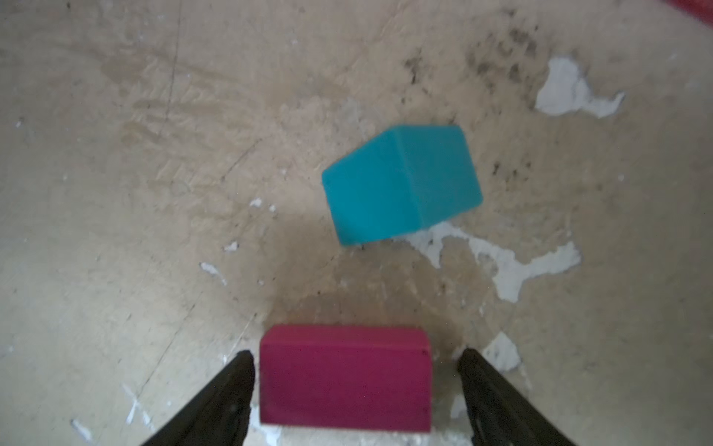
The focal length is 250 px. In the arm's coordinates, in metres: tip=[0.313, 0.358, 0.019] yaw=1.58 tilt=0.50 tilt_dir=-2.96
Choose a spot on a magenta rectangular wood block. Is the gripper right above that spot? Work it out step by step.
Magenta rectangular wood block: pixel (345, 378)
Spot straight below the gripper: (352, 365)
Error right in the picture ≈ -0.001 m
Error up in the picture ≈ 0.000 m
Picture right, in the arm's axes = (cos(yaw), sin(yaw)) = (cos(1.58), sin(1.58)) = (-0.009, 1.000)
Picture up, in the arm's axes = (-sin(yaw), cos(yaw)) = (-1.000, -0.009)
Move = error right · picture right + error up · picture up = -0.001 · (-0.009, 1.000) + 0.000 · (-1.000, -0.009) = (0.000, -0.001) m
Target = tip + move = (0.313, 0.358) + (0.000, -0.001) = (0.313, 0.357) m
Length of the move = √(0.000² + (-0.001)²) = 0.001 m
Lined up (within 0.02 m)? 0.001 < 0.02, so yes
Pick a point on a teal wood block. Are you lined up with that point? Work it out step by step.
Teal wood block: pixel (401, 181)
Spot straight below the gripper: (352, 365)
Error right in the picture ≈ 0.017 m
Error up in the picture ≈ 0.061 m
Picture right, in the arm's axes = (cos(yaw), sin(yaw)) = (cos(1.58), sin(1.58)) = (-0.009, 1.000)
Picture up, in the arm's axes = (-sin(yaw), cos(yaw)) = (-1.000, -0.009)
Move = error right · picture right + error up · picture up = 0.017 · (-0.009, 1.000) + 0.061 · (-1.000, -0.009) = (-0.061, 0.016) m
Target = tip + move = (0.313, 0.358) + (-0.061, 0.016) = (0.252, 0.374) m
Length of the move = √((-0.061)² + 0.016²) = 0.063 m
Lined up (within 0.02 m)? 0.063 ≥ 0.02, so no
